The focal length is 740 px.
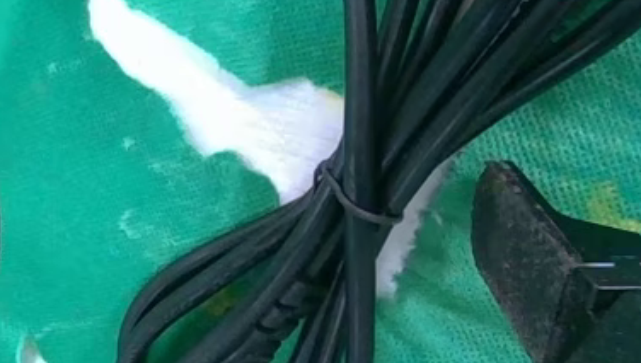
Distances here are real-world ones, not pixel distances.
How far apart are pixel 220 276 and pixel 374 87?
6.2 cm

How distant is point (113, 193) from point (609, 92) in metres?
0.119

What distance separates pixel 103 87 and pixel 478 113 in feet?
0.313

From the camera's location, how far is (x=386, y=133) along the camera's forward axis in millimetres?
150

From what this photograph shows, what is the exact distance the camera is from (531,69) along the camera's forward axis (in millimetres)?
142

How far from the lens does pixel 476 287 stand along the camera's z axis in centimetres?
17.2

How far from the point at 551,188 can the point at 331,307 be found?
5.3 cm

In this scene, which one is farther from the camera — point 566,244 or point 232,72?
point 232,72

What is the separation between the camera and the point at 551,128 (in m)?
0.162

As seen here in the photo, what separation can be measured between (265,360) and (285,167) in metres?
0.046

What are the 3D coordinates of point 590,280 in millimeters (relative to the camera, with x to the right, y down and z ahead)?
(40, 15, 122)

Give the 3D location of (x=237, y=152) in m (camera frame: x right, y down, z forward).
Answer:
(-0.021, -0.007, 0.181)

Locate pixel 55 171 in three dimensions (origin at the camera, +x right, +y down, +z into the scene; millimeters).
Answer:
(-73, -3, 197)

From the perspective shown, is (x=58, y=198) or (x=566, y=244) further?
(x=58, y=198)

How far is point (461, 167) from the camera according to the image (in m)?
0.167

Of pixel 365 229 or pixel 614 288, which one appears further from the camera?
pixel 365 229

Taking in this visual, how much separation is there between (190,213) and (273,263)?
3.2 cm

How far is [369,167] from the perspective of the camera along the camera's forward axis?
0.488 ft

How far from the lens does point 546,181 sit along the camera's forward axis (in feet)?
0.541

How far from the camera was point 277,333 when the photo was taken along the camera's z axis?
0.568 ft

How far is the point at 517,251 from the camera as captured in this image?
0.144 meters
